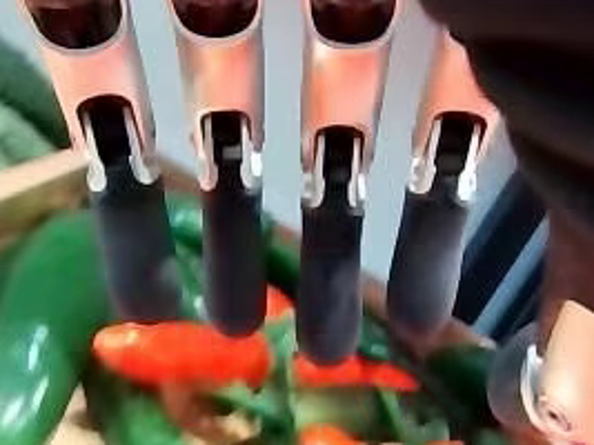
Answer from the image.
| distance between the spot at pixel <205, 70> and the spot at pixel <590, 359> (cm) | 8.8 |
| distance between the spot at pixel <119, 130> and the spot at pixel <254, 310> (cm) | 5.6 |
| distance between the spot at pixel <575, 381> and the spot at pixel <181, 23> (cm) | 9.8 |
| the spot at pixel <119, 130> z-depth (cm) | 12.7 |
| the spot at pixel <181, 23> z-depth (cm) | 12.7 |
